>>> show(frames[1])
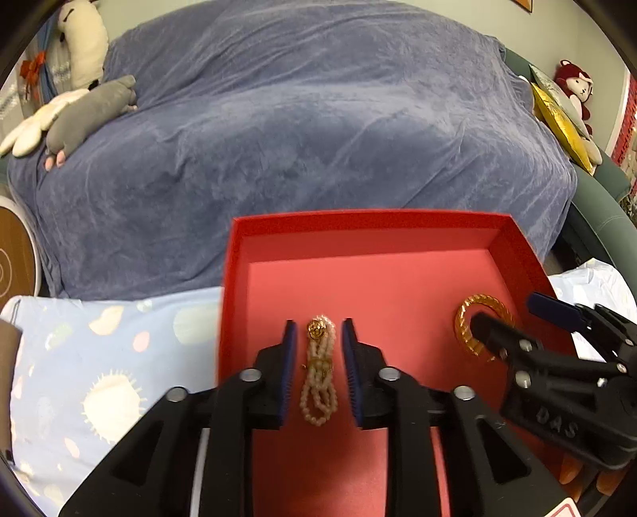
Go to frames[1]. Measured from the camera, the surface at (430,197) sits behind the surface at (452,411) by 50.7 cm.
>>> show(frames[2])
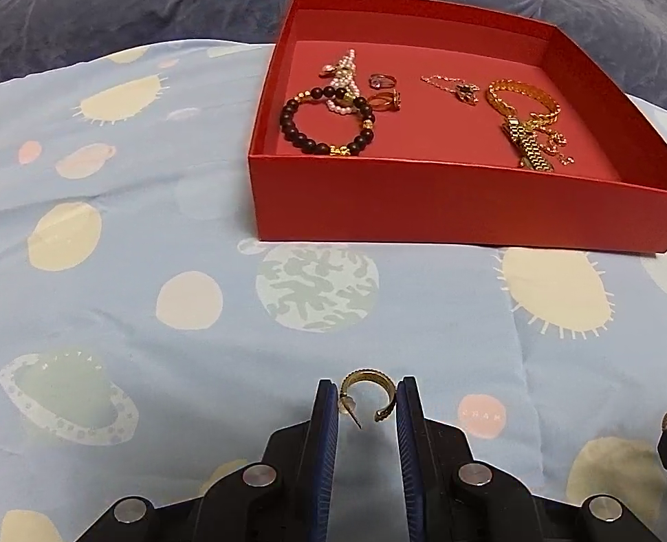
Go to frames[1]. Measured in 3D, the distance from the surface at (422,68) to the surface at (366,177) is 63.7 cm.
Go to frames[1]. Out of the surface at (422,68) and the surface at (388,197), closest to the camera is the surface at (388,197).
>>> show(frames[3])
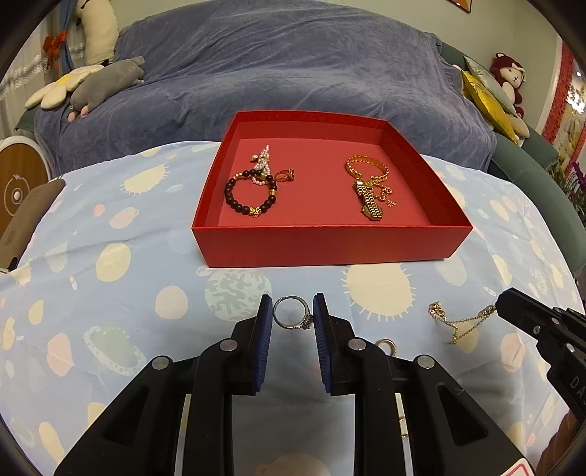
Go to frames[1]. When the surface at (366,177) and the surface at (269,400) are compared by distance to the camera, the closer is the surface at (269,400).
